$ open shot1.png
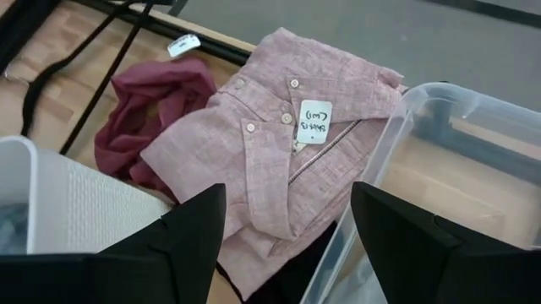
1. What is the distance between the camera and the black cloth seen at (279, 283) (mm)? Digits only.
314
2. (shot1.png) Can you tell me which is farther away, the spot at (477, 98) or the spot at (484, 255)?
spot at (477, 98)
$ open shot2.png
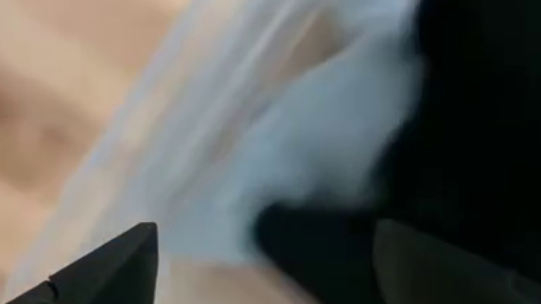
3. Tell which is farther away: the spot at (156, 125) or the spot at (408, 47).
spot at (156, 125)
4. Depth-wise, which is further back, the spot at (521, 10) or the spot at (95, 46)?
spot at (95, 46)
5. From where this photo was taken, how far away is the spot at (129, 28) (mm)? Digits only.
251
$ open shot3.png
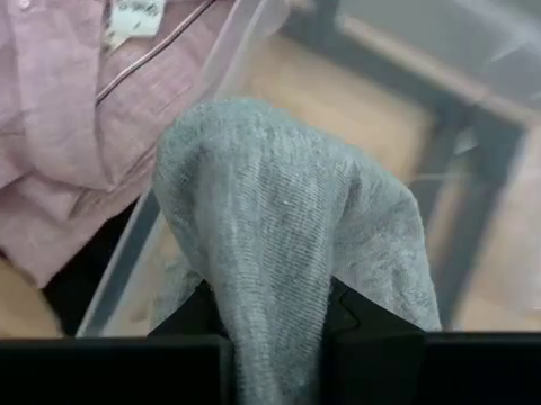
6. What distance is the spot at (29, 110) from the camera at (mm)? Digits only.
211
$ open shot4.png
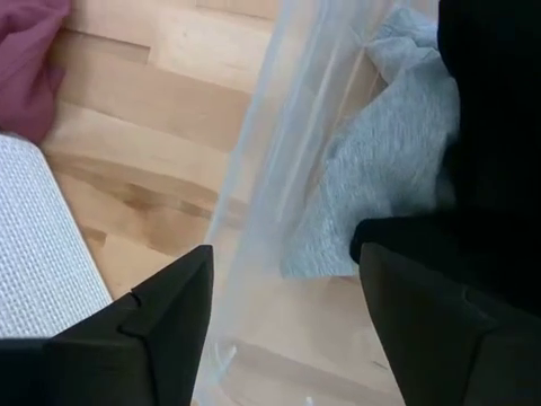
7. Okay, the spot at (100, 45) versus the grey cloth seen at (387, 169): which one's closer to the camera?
grey cloth seen at (387, 169)
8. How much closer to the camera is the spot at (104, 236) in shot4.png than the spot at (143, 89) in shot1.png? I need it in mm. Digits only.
90
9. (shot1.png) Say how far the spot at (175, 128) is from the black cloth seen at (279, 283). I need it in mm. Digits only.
221
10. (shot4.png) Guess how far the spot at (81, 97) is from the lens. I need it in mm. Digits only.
281
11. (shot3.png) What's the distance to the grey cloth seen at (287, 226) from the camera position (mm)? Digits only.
71
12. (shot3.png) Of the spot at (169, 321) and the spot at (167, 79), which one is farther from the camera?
spot at (167, 79)
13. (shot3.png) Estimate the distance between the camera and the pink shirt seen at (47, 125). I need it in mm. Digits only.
213
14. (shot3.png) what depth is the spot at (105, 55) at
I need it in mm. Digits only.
239
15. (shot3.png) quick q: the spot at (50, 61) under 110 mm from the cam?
No.
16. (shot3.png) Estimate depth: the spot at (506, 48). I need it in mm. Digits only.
374
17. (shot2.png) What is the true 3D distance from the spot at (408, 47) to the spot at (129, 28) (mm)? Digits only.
150
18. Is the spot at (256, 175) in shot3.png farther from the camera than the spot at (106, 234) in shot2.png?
No.
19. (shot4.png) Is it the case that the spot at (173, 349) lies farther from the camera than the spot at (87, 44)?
No.
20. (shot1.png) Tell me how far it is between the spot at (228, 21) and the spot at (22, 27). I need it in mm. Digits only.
1159
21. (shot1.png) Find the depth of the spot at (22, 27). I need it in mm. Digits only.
521
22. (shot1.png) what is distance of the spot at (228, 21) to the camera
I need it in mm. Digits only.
1541
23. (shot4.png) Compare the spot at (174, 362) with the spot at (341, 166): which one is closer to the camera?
spot at (174, 362)
